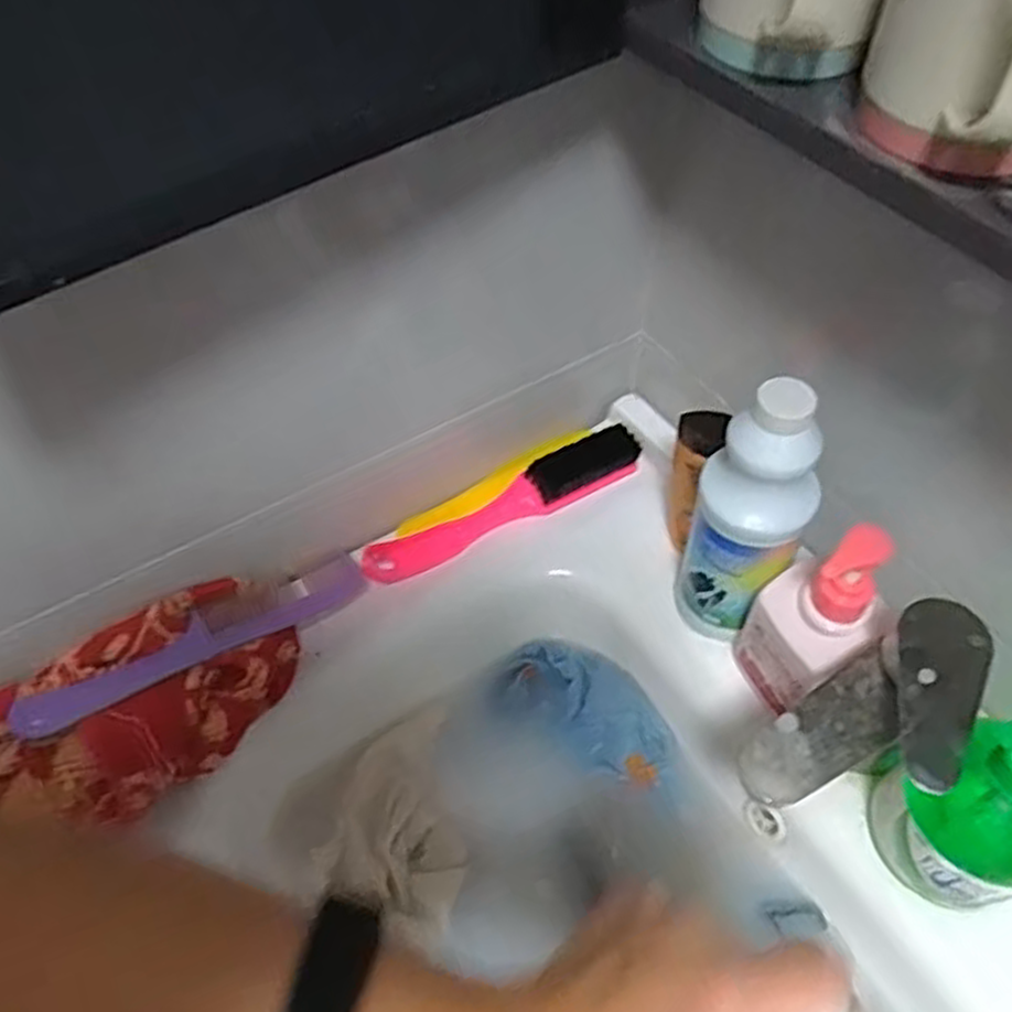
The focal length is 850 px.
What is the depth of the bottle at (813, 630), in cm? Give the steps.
Opposite edges: (742, 673), (895, 547)
Physical size across the line of sight: about 11.0 cm
Apparent size = sqrt((895 - 742)^2 + (673 - 547)^2) = 198 px
Distance from the camera = focal length * physical size / apparent size = 850 * 11.0 / 198 = 47.2 cm
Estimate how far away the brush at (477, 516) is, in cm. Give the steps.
Opposite edges: (361, 569), (636, 439)
Physical size across the line of sight: about 22.1 cm
Apparent size = sqrt((636 - 361)^2 + (569 - 439)^2) = 304 px
Distance from the camera = focal length * physical size / apparent size = 850 * 22.1 / 304 = 61.8 cm
